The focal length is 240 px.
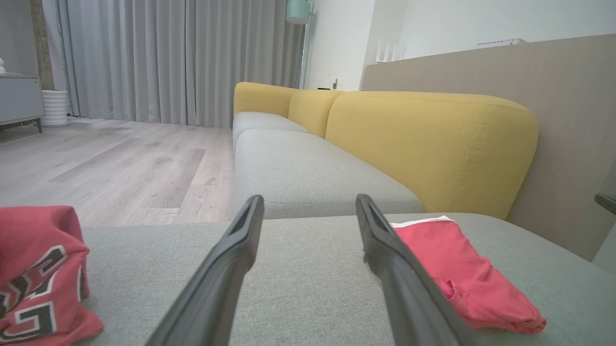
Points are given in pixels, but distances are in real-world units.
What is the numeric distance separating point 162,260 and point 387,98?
109.2cm

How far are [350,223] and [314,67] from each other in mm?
2817

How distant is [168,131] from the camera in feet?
8.777

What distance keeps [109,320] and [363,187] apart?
62.9cm

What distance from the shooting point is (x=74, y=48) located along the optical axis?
8.414ft

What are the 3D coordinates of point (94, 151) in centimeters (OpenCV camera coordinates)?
(-160.7, -24.5, 170.5)

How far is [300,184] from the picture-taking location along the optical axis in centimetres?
66.7

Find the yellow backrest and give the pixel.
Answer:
(433, 143)

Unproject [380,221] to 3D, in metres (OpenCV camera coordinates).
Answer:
(0.030, 0.016, 0.097)

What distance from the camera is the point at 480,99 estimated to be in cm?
70.0

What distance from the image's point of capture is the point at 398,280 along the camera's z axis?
3.06 inches

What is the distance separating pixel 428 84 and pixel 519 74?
1.442 feet

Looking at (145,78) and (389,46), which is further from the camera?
(145,78)

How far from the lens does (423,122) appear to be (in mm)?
832

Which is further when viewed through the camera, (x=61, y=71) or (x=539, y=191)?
(x=61, y=71)

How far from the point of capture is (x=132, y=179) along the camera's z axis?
53.81 inches

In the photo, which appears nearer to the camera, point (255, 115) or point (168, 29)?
point (255, 115)

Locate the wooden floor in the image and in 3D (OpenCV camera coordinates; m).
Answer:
(120, 163), at (-1.282, -0.144, 1.569)

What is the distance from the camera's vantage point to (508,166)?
70.4 cm
